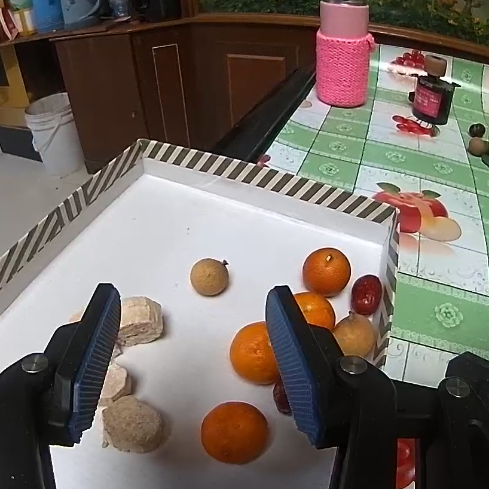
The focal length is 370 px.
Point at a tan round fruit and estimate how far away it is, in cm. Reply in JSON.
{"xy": [207, 276], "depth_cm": 22.3}
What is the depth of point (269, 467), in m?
0.143
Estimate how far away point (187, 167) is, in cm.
31.3
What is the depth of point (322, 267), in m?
0.215
